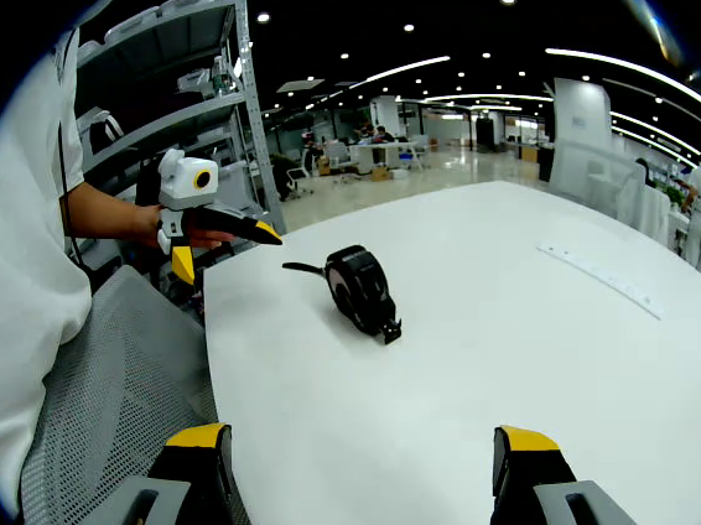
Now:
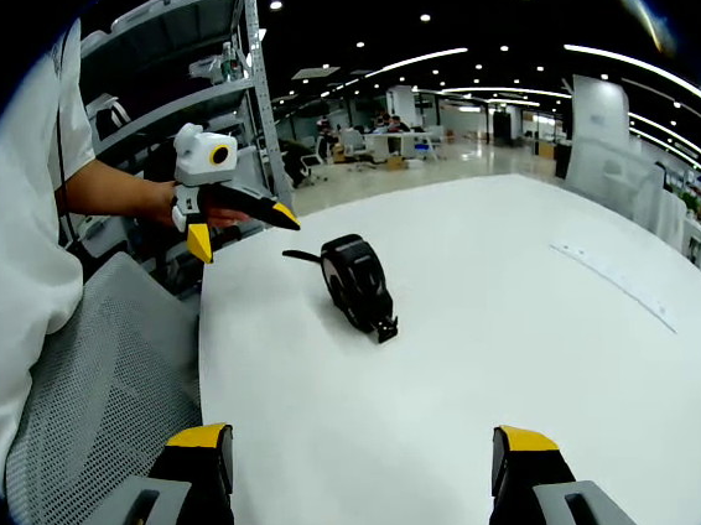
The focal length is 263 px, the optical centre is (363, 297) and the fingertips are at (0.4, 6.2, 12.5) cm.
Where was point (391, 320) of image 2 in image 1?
[395, 323]
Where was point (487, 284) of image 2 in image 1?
[480, 287]
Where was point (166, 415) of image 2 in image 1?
[178, 425]
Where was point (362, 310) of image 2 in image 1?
[367, 315]
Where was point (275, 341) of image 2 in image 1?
[284, 347]
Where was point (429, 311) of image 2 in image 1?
[427, 316]
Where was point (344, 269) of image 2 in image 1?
[351, 277]
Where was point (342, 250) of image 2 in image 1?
[348, 260]
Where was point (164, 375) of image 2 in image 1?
[173, 387]
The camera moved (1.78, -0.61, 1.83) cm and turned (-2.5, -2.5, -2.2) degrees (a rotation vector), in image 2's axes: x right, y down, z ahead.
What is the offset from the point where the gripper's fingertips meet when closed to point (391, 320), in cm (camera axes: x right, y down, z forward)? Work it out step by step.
Match in image 1: (395, 323)
Lens distortion: small
Without the rotation = (395, 323) rotated by (2.5, 2.5, 2.2) degrees = (406, 313)
Parallax in x = 406 - 391 = 15 px
Pixels from centre = 406 - 363 = 43 px
Depth = (focal length * move right - pixels from centre * move ahead) / parallax = (263 * 1.78 - 43 * 1.83) / 15 = (468.14 - 78.69) / 15 = 389.45 / 15 = 26.0 cm
Right of the camera = (x - centre x) * depth / focal length = (391 - 363) * 26.0 / 263 = 2.8 cm
Down from the camera = (y - centre y) * depth / focal length = (320 - 297) * 26.0 / 263 = 2.3 cm
Offset = (right, down, depth) - fingertips = (2.8, 2.3, 26.0) - (0.4, 6.2, 12.5) = (2.4, -3.9, 13.5) cm
Is that point where the fingertips would close? no
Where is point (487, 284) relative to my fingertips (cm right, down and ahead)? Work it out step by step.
Match in image 1: (480, 287)
Lens distortion: small
Without the rotation = (480, 287) rotated by (2.5, 2.5, 2.2) degrees = (495, 280)
Parallax in x = 495 - 487 = 8 px, too small to triangulate
Estimated depth ≈ 30.7 cm
Right of the camera ≈ 15.7 cm
Down from the camera ≈ -1.7 cm
Offset = (right, down, depth) - fingertips = (15.7, -1.7, 30.7) - (0.4, 6.2, 12.5) = (15.3, -7.9, 18.2) cm
Is that point where the fingertips would close? no
